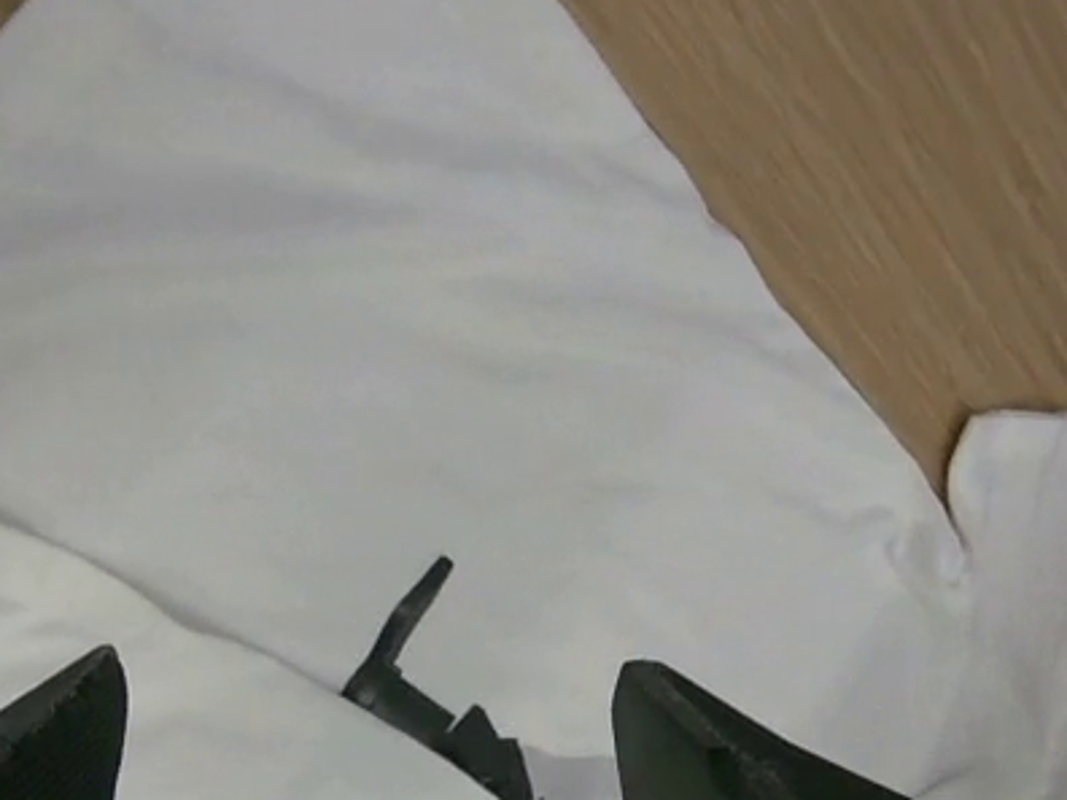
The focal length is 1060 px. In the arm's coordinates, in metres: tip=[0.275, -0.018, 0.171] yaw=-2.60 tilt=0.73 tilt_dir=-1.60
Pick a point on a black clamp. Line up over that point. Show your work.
Black clamp: at (467, 739)
Spot straight below the gripper: (121, 460)
Error right in the image: about 0.112 m
Error up in the image: about -0.109 m
Image right, in the arm's axes = (cos(yaw), sin(yaw)) = (cos(-2.60), sin(-2.60)) = (-0.857, -0.516)
Image up, in the arm's axes = (-sin(yaw), cos(yaw)) = (0.516, -0.857)
Move = error right * image right + error up * image up = 0.112 * (-0.857, -0.516) + (-0.109) * (0.516, -0.857) = (-0.152, 0.036) m
New position = tip + move = (0.275, -0.018) + (-0.152, 0.036) = (0.123, 0.018) m
Distance to move = sqrt((-0.152)^2 + 0.036^2) = 0.156 m
Already lined up (within 0.02 m)? 0.156 >= 0.02, so no
